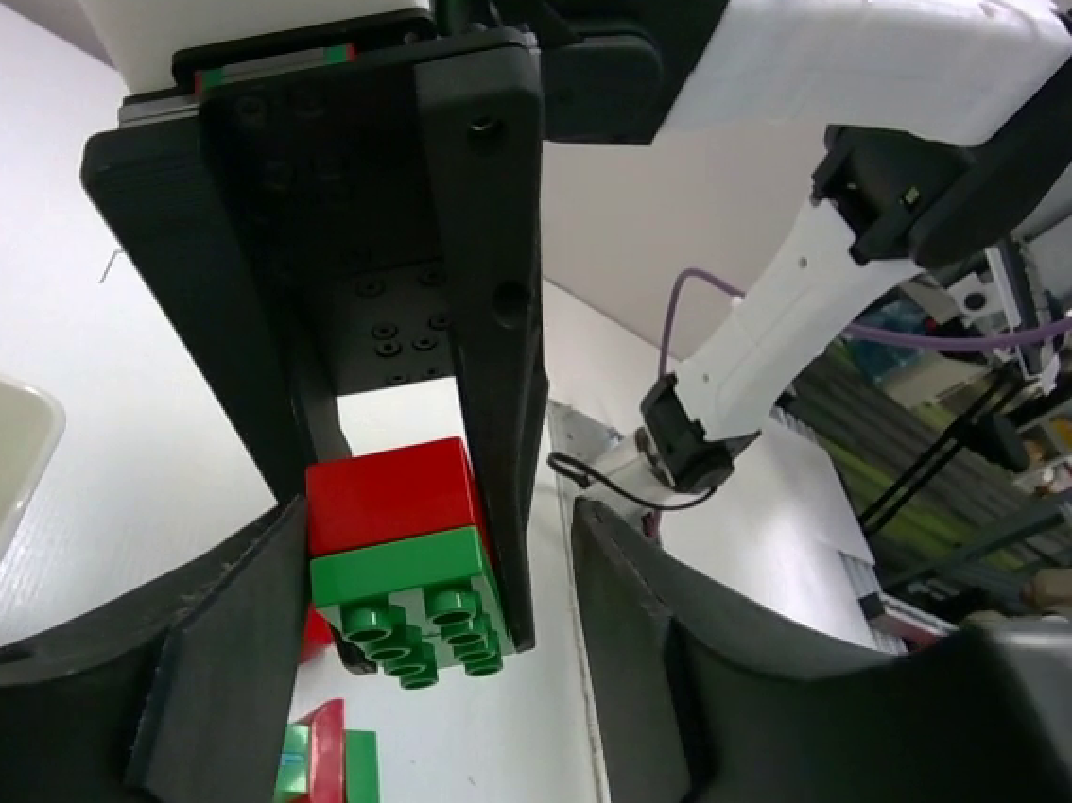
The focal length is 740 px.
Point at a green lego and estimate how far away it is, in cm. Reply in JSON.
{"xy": [414, 603], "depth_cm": 14.0}
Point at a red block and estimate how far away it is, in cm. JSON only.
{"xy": [394, 495], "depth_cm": 14.3}
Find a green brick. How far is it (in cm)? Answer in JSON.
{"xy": [363, 802], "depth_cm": 36.6}
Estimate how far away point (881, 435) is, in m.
3.99
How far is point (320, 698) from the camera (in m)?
0.42
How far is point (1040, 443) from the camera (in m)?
3.48
